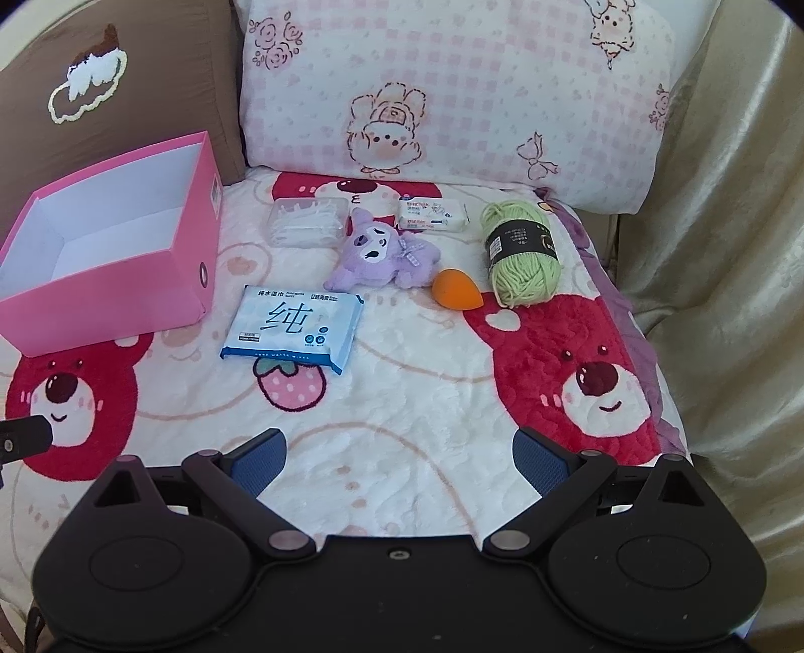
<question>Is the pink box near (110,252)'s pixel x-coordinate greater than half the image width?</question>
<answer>no</answer>
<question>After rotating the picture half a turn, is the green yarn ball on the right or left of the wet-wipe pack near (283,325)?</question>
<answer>left</answer>
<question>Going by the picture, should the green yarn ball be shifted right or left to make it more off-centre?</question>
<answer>right</answer>
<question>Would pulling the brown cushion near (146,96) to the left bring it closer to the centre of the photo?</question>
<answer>no</answer>
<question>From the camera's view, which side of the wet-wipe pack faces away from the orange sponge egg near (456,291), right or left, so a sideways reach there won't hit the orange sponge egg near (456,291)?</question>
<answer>left</answer>
